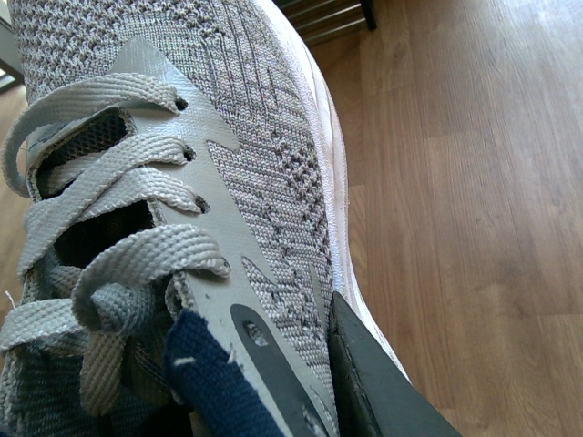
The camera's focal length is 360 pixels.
### Estimate the real-world distance between the surface at [167, 109] and the surface at [176, 270]. Reply in plain English.
Close to 42 mm.

### How far are the surface at [240, 251] and the surface at [340, 413] from each other? Reply in plain English.
Just about 39 mm.

### Please verify whether the lens is less than 40 mm from the surface at [113, 114]. Return a boolean.
False

### Work out how far the surface at [340, 413] is from the camera's viewpoint. Reply in plain English.
The camera is 74 mm from the surface at [340, 413].

### How far away does the surface at [164, 150] sit from the point where this was shot? Reply in plain English.
Looks like 74 mm.

### What's the 3D distance the surface at [113, 114] to the surface at [164, 150]? Reply in plain English.
About 20 mm.

